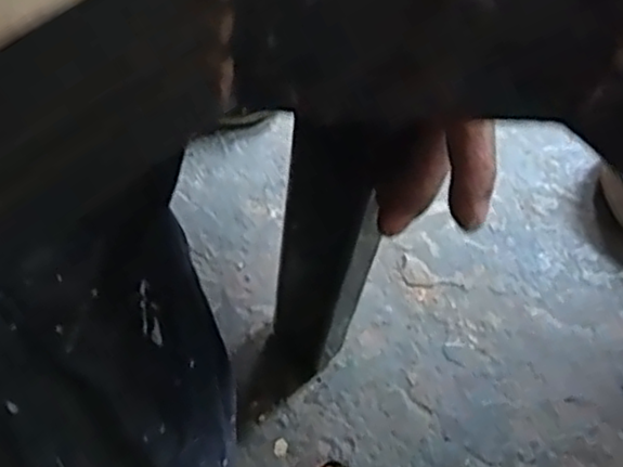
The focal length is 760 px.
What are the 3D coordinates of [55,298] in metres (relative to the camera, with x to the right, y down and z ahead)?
(-0.099, 0.025, 0.290)

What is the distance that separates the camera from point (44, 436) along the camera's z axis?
275mm

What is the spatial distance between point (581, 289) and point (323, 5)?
0.507 metres

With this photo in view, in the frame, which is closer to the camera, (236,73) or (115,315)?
(236,73)

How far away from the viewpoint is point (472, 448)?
543mm

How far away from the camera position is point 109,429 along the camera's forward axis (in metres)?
0.285

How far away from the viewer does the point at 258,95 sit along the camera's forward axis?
206mm

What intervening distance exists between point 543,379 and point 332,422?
6.61 inches

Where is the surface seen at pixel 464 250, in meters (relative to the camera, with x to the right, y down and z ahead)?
(0.125, 0.014, 0.626)

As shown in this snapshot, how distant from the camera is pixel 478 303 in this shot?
603mm

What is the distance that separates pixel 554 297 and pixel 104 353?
426mm

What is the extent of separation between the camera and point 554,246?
64.2cm

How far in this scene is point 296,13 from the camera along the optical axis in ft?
0.585

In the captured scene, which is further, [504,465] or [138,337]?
[504,465]

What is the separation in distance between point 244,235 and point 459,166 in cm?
34.8

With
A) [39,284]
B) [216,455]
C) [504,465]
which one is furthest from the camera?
[504,465]

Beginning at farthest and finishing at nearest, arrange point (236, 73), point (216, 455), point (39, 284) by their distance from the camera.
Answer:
point (216, 455) > point (39, 284) > point (236, 73)

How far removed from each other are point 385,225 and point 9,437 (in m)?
0.166

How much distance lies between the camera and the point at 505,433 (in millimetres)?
551

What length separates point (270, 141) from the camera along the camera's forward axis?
65.8 centimetres

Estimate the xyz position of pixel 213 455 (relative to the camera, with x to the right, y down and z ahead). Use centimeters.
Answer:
(-4.2, 9.5, 32.1)

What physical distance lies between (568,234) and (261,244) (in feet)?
0.859

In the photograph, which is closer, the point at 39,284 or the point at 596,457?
the point at 39,284
